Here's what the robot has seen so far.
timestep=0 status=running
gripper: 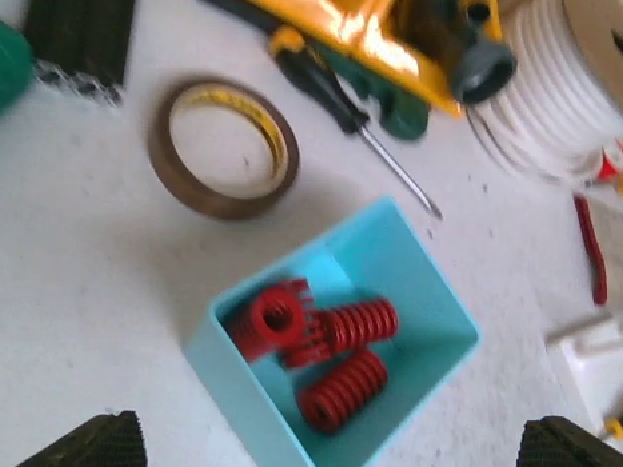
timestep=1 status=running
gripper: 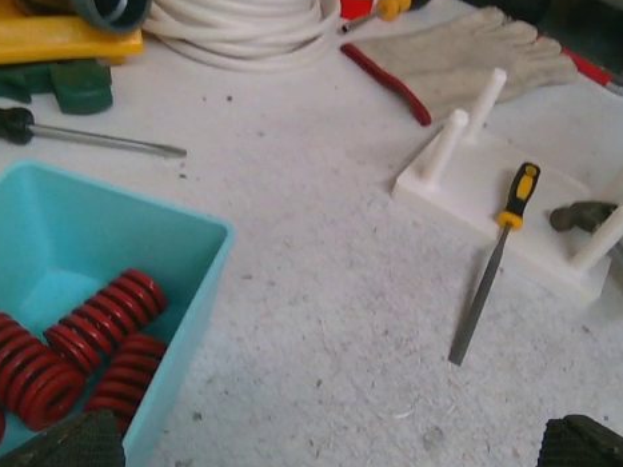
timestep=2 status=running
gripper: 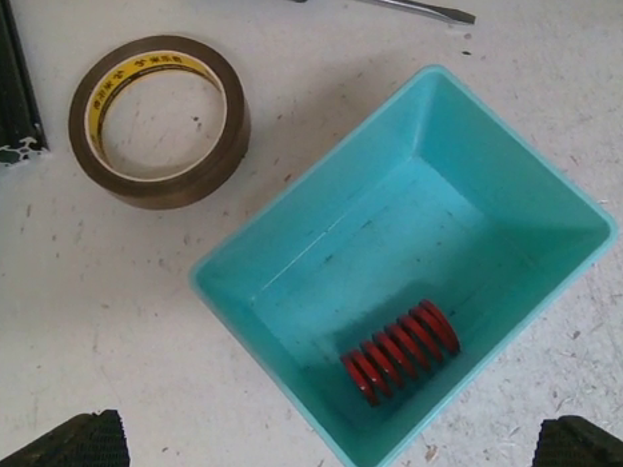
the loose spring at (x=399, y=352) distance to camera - 235 mm
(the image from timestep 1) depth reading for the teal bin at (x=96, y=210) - 256 mm
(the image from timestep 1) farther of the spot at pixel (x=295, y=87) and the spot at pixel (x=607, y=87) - the spot at pixel (x=607, y=87)
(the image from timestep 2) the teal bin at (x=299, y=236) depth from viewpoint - 263 mm
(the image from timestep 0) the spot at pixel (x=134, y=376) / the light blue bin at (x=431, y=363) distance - 173 mm
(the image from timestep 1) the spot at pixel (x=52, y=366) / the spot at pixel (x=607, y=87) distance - 621 mm
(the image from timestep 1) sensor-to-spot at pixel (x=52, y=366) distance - 224 mm
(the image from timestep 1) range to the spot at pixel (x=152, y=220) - 252 mm
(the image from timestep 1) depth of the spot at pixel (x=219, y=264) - 229 mm
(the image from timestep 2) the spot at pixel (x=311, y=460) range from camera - 256 mm
